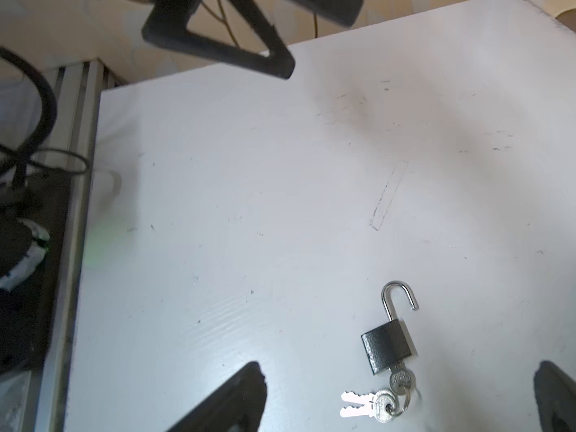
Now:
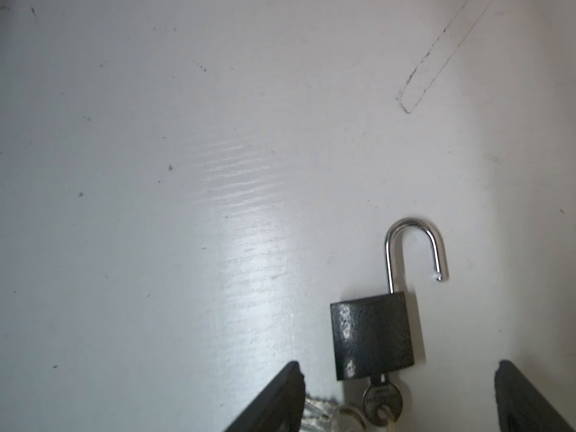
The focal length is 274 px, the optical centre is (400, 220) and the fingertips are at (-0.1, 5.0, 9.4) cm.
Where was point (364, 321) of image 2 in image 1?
[379, 338]
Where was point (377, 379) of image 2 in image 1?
[394, 369]
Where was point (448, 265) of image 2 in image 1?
[417, 301]
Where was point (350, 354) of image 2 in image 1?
[376, 356]
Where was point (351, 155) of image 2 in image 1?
[352, 258]
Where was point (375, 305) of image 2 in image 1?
[383, 328]
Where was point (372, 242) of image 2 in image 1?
[373, 299]
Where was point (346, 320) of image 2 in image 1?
[369, 340]
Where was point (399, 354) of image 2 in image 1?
[401, 350]
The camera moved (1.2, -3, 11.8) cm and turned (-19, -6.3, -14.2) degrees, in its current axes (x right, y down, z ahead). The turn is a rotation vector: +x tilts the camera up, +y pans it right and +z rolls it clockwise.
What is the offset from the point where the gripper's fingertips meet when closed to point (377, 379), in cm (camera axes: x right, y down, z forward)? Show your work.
In image 1: (394, 369)
Lens distortion: small
Without the rotation = (394, 369) rotated by (19, 6.3, 14.2) degrees = (401, 265)
Shift in y = 265 - 379 = -114 px
Pixels from centre = 265 - 220 = 45 px
Depth = (focal length * move down - pixels from centre * move ahead) / shift = (274 * (-3) - 45 * 11.8) / (-114) = (-822 - 531) / (-114) = -1353 / (-114) = 11.9 cm
Right of the camera: about -1.0 cm
Down from the camera: about 6.5 cm
Offset = (right, down, depth) - fingertips = (-1.0, 6.5, 11.9) - (-0.1, 5.0, 9.4) = (-0.9, 1.5, 2.5) cm
Between the fingers? no
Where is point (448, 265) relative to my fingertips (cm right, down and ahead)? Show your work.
In image 1: (417, 301)
Lens distortion: small, but non-square pixels can throw off triangulation
Estimated depth: about 12.7 cm
Right of the camera: about 2.2 cm
Down from the camera: about 1.9 cm
Offset = (right, down, depth) - fingertips = (2.2, 1.9, 12.7) - (-0.1, 5.0, 9.4) = (2.3, -3.1, 3.3) cm
Between the fingers? no
